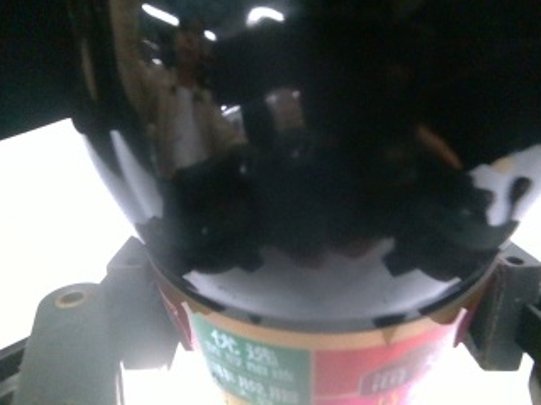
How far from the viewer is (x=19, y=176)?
0.328 m

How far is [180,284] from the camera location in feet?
0.209

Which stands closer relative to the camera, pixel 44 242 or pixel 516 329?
pixel 516 329

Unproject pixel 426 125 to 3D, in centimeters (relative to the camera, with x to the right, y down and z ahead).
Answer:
(1.7, -0.8, 3.9)

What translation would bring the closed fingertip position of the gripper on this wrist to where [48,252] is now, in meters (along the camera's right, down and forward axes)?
(-0.159, 0.027, 0.135)

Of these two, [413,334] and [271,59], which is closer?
[271,59]

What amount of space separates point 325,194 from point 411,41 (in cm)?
1.8

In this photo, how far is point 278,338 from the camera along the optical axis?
2.38 inches

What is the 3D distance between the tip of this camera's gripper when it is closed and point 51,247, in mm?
212

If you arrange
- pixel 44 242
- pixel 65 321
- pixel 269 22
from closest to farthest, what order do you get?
pixel 269 22 → pixel 65 321 → pixel 44 242

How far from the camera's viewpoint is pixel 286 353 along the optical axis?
62 millimetres

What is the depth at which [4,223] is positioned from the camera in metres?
0.276

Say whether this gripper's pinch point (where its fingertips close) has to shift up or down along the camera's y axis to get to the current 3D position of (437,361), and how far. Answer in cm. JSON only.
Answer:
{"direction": "down", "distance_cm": 2.5}

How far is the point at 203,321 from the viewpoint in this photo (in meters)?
0.065

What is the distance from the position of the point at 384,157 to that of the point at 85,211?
28.5 centimetres

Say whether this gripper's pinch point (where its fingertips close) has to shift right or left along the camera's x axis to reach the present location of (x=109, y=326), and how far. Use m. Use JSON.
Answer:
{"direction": "left", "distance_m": 0.036}

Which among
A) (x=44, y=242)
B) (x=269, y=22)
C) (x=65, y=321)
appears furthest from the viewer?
(x=44, y=242)

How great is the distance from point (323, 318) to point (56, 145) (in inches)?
15.35

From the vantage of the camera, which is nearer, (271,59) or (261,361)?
(271,59)

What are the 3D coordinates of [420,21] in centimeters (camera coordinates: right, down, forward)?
(1.4, -1.8, 3.5)

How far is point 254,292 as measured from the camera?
5.5 centimetres

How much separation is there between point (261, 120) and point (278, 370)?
0.154ft

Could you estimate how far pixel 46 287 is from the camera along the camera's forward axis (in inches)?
8.77

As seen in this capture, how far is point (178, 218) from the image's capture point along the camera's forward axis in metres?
0.050

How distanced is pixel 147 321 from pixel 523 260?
0.077 metres

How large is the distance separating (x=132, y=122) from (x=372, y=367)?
56 mm

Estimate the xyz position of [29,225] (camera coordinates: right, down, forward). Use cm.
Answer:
(-17.9, 1.7, 27.1)
